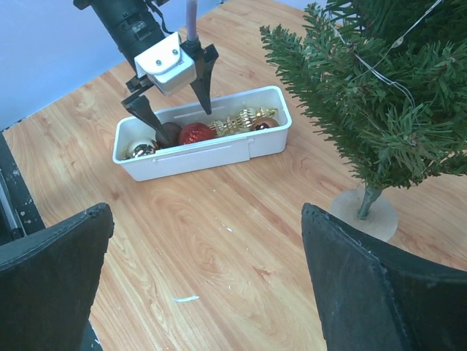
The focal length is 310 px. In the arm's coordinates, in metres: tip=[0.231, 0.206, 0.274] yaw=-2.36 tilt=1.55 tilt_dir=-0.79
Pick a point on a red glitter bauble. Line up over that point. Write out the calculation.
Red glitter bauble: pixel (197, 131)
Where the gripper would land: (251, 333)
Error right in the picture ≈ -0.060 m
Error up in the picture ≈ 0.272 m
Picture right, in the arm's axes = (cos(yaw), sin(yaw)) = (cos(-2.36), sin(-2.36)) = (-0.710, -0.704)
Picture up, in the arm's axes = (-sin(yaw), cos(yaw)) = (0.704, -0.710)
Move = error right × picture right + error up × picture up = -0.060 × (-0.710, -0.704) + 0.272 × (0.704, -0.710) = (0.234, -0.151) m
New position = tip + move = (0.231, 0.206) + (0.234, -0.151) = (0.465, 0.055) m
Distance to move = √(0.234² + (-0.151)²) = 0.278 m
Lined up to begin with (within 0.02 m)? 0.278 ≥ 0.02, so no
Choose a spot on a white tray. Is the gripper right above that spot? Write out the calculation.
White tray: pixel (220, 151)
Where the gripper would land: (251, 333)
Error right in the picture ≈ -0.026 m
Error up in the picture ≈ 0.241 m
Picture right, in the arm's axes = (cos(yaw), sin(yaw)) = (cos(-2.36), sin(-2.36)) = (-0.710, -0.704)
Picture up, in the arm's axes = (-sin(yaw), cos(yaw)) = (0.704, -0.710)
Move = error right × picture right + error up × picture up = -0.026 × (-0.710, -0.704) + 0.241 × (0.704, -0.710) = (0.188, -0.153) m
New position = tip + move = (0.231, 0.206) + (0.188, -0.153) = (0.419, 0.053) m
Distance to move = √(0.188² + (-0.153)²) = 0.242 m
Lined up (within 0.02 m)? 0.242 ≥ 0.02, so no
